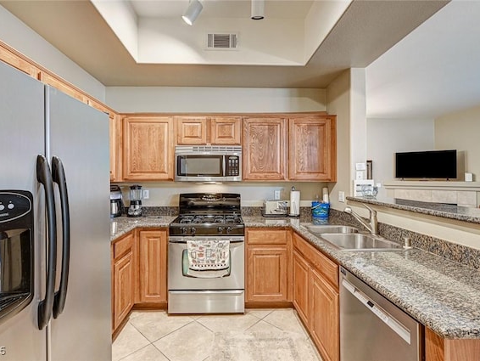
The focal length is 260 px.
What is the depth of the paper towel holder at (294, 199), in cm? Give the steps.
Opposite edges: (294, 187), (293, 216)
True span ≈ 36.2 cm
Span in pixels = √((294 − 293)² + (216 − 187)²) = 29 px
Distance = focal length × true span / span in pixels = 260 × 36.2 / 29 = 324.6 cm
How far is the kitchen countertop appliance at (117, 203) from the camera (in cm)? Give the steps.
Opposite edges: (115, 184), (117, 217)
True span ≈ 38.9 cm
Span in pixels = √((117 − 115)² + (217 − 184)²) = 33 px
Distance = focal length × true span / span in pixels = 260 × 38.9 / 33 = 306.5 cm
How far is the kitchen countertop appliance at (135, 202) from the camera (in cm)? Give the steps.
Opposite edges: (135, 184), (134, 216)
True span ≈ 39.7 cm
Span in pixels = √((135 − 134)² + (216 − 184)²) = 32 px
Distance = focal length × true span / span in pixels = 260 × 39.7 / 32 = 322.6 cm
